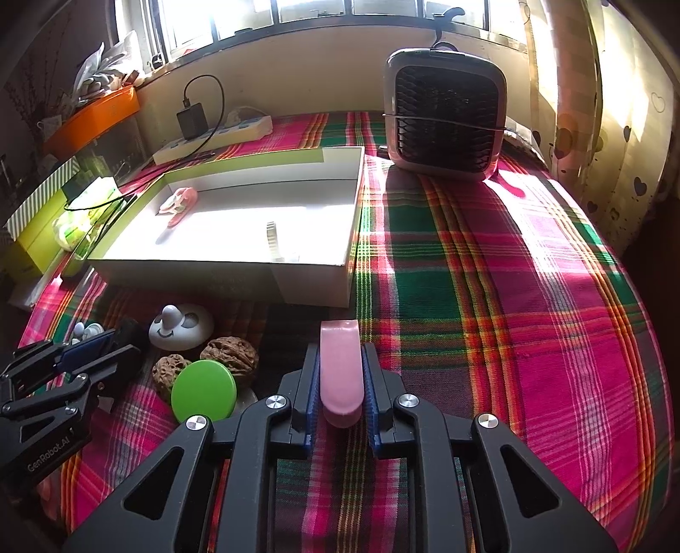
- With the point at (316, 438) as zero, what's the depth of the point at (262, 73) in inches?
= 11.0
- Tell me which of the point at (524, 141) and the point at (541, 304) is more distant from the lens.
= point at (524, 141)
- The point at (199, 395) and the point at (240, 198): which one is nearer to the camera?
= point at (199, 395)
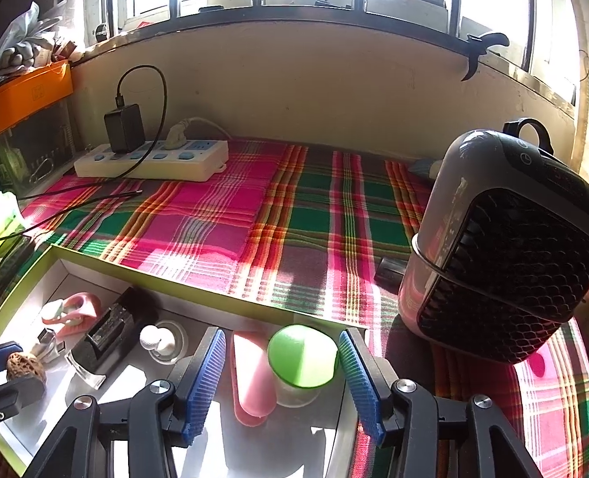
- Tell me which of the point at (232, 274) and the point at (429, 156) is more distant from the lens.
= point at (429, 156)
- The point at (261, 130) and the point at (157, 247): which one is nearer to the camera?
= point at (157, 247)
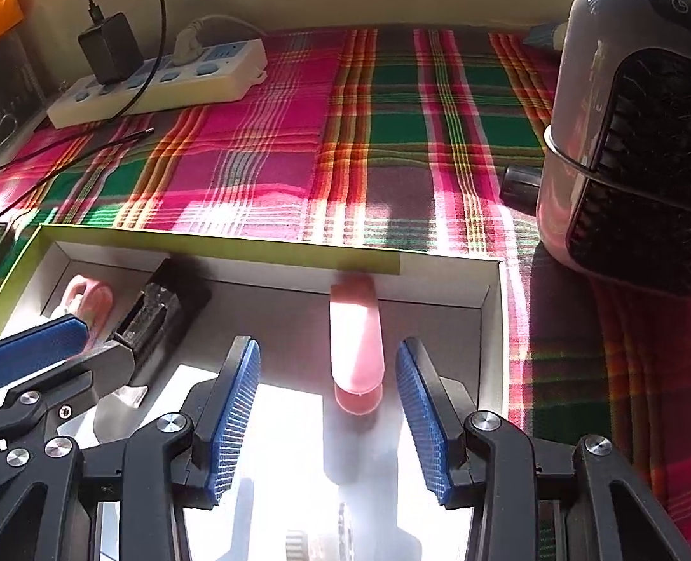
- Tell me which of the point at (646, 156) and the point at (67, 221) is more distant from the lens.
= point at (67, 221)
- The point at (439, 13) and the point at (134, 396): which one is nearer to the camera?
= point at (134, 396)
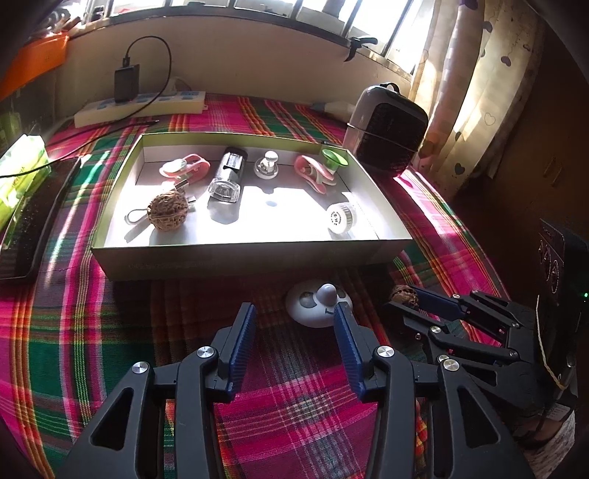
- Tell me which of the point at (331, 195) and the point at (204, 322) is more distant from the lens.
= point at (331, 195)
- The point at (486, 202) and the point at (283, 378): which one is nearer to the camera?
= point at (283, 378)
